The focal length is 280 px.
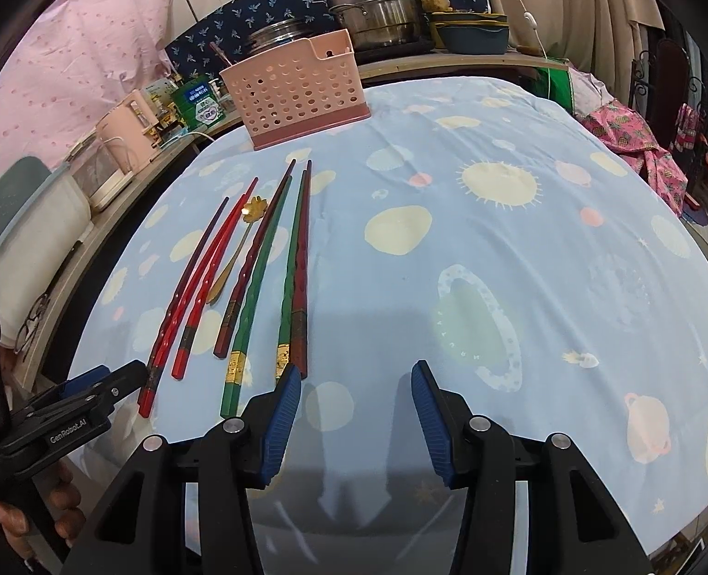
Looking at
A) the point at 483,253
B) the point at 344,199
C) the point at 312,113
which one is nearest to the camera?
the point at 483,253

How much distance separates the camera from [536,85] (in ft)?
1.940

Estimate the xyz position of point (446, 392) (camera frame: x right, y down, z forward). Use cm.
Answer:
(3.2, 3.6, 9.0)

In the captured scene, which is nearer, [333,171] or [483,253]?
[483,253]

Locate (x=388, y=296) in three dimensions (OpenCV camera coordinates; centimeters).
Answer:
(1.9, 0.5, 15.4)

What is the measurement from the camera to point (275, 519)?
93 millimetres

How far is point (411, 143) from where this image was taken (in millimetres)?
258

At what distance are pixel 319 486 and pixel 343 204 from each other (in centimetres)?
19.2

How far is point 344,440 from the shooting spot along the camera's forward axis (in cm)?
11.2

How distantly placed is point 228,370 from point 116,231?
1.794ft

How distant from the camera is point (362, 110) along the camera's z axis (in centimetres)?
35.3

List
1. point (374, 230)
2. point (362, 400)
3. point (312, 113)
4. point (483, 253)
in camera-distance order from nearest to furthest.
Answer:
1. point (362, 400)
2. point (483, 253)
3. point (374, 230)
4. point (312, 113)

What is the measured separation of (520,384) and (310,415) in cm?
9.7

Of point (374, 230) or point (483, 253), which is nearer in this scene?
point (483, 253)

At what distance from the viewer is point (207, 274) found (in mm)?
212

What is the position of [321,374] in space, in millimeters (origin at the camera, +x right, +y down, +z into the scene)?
(-16, 43, 136)

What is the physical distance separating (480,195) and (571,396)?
0.482 feet

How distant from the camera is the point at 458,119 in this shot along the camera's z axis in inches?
11.04

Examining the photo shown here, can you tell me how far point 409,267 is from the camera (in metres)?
0.162

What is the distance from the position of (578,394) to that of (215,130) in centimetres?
91.4

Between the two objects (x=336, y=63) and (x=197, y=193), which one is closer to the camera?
(x=336, y=63)

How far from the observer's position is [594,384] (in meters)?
0.091

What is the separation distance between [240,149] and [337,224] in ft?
1.102
